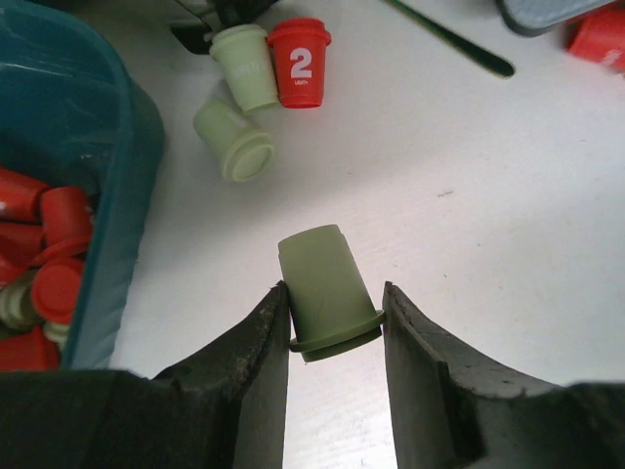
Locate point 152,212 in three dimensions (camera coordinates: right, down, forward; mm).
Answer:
(-102, -15, 241)

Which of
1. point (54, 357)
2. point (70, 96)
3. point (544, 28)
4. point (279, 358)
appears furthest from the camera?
point (70, 96)

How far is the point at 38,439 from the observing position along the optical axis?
1.38 inches

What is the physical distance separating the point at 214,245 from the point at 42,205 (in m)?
0.100

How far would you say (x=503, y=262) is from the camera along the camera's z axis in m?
0.227

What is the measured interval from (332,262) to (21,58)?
0.238 m

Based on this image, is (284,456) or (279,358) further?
(284,456)

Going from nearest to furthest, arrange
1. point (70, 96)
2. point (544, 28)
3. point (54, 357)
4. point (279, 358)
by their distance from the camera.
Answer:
point (279, 358) < point (544, 28) < point (54, 357) < point (70, 96)

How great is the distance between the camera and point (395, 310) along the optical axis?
0.377 feet

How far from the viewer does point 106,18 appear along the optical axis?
0.239 metres

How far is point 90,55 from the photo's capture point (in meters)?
0.192

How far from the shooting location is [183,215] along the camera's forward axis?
0.787 ft

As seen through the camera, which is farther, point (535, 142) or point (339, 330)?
point (535, 142)

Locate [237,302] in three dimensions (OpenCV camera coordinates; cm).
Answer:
(-4.7, 4.1, 23.9)

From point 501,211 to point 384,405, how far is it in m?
0.137

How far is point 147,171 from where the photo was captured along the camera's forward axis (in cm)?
21.9

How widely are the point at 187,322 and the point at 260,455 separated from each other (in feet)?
0.564

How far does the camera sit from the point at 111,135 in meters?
0.239

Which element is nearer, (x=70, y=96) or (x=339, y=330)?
(x=339, y=330)

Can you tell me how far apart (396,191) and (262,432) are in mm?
172

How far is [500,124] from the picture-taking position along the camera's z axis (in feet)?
0.737

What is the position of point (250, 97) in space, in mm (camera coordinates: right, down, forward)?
(-36, -78, 215)

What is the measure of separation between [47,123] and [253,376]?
0.248 metres
